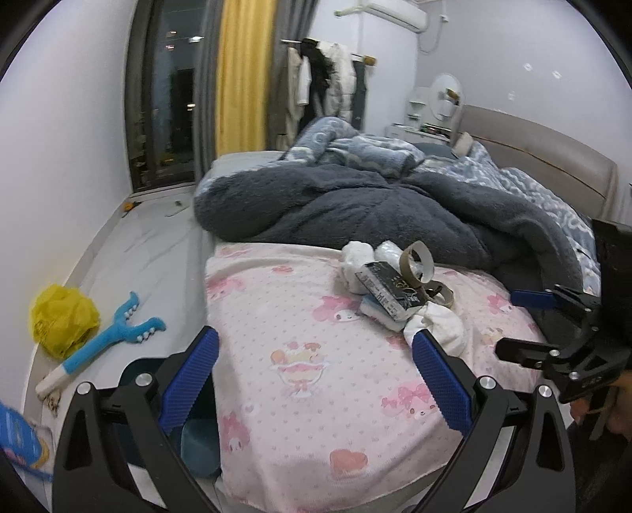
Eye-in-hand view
- d_depth(the surface at (184, 213), the surface at (330, 162)) (feet): 2.8
- farther target (the surface at (178, 88), the surface at (458, 174)): surface at (178, 88)
- the surface at (292, 371) camera depth (feet): 0.7
- distance camera to the surface at (275, 95) (feet): 5.2
- the surface at (245, 102) depth (from camera) (feet): 5.2
- range the surface at (245, 102) to the surface at (330, 162) (feet): 4.8
- range the surface at (275, 95) to the surface at (178, 88) (feet): 3.2
